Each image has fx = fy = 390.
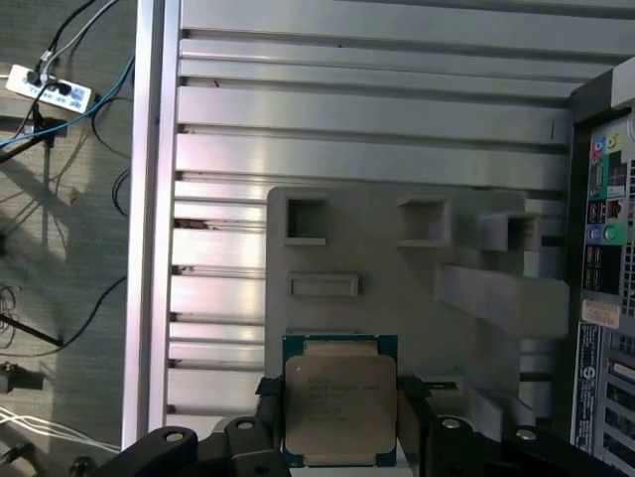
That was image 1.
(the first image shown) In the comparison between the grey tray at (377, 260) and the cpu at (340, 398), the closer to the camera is the cpu.
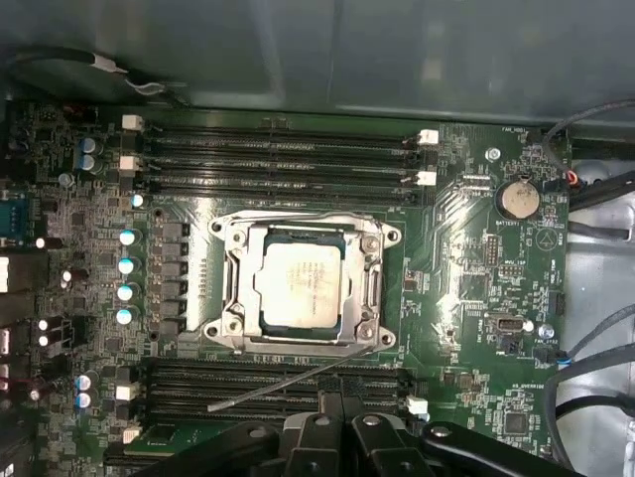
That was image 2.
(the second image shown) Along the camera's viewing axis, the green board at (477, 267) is 0.216m out.
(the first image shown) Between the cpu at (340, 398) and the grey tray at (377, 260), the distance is 0.194m.
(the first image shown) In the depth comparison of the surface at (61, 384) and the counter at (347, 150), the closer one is the counter at (347, 150).
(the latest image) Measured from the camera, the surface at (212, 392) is 0.212m away.
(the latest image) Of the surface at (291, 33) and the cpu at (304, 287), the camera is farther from the cpu at (304, 287).
